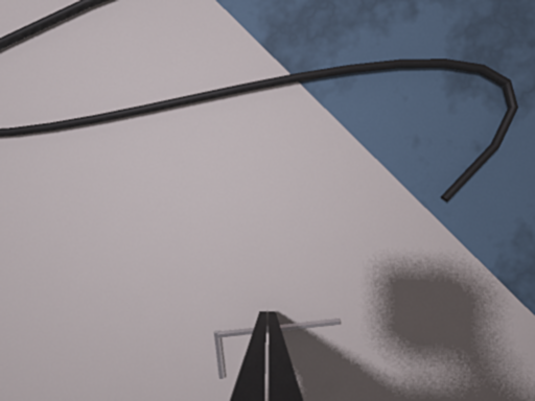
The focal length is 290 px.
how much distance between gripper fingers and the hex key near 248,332 About 0.4 inches
